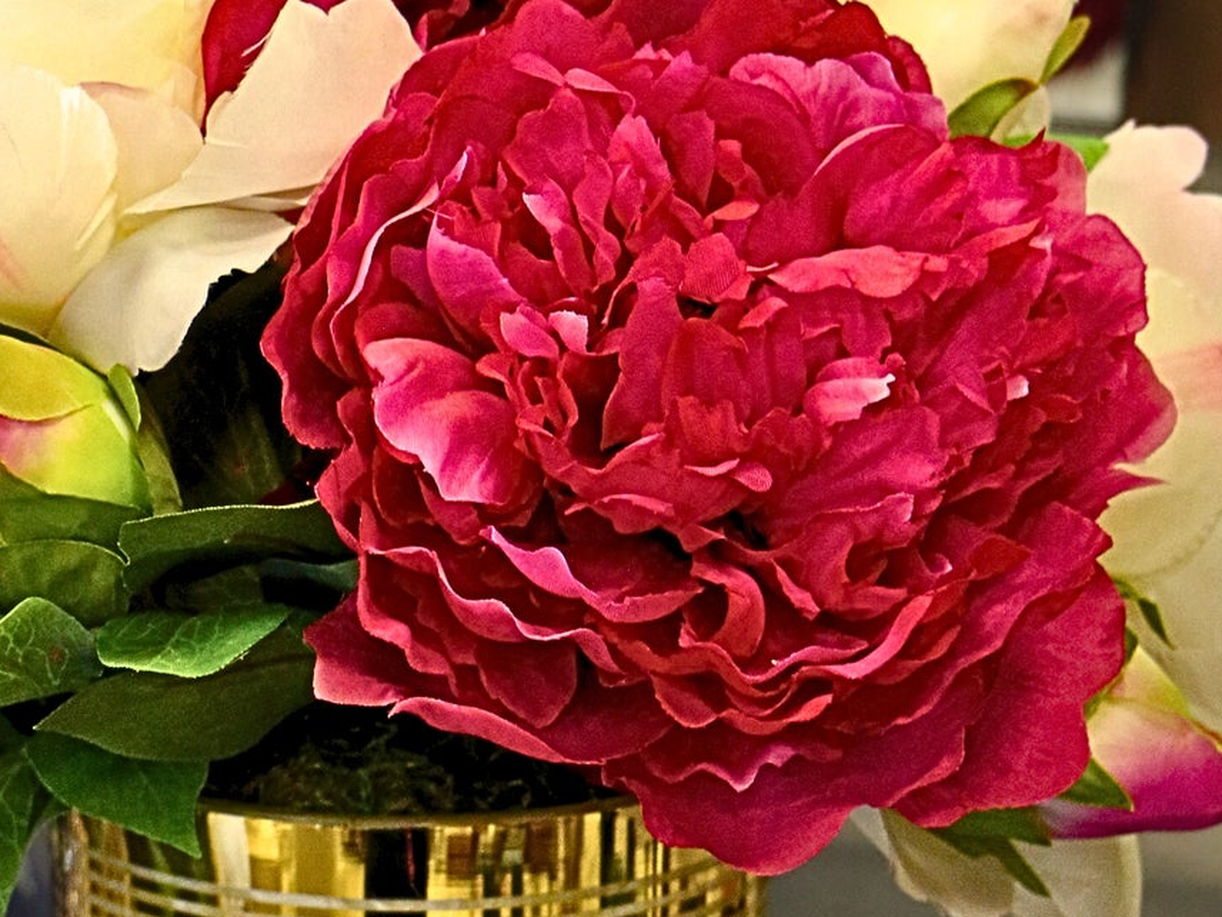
What depth does the camera see the floral arrangement at? Tell me briefly.
Roughly 30.1 in.
What depth does the camera see the pink peony flower at <720, 417> at? Tell me briefly.
Roughly 29.8 in.
What depth does the camera see the point at <467, 852> at? Tell me briefly.
Roughly 33.3 in.
What depth does the camera see the point at <761, 276> at? Tell me briefly.
Roughly 30.2 in.
What depth does the camera see the point at <624, 223> at? Tell me briefly.
Roughly 30.3 in.
What depth does the camera see the point at <633, 50> at? Tell me briefly.
Roughly 31.4 in.
what is distance between the pink peony flower at <720, 417> and the floral arrangement at <407, 357>
Tell me briefly.
I'd say 1.9 in.
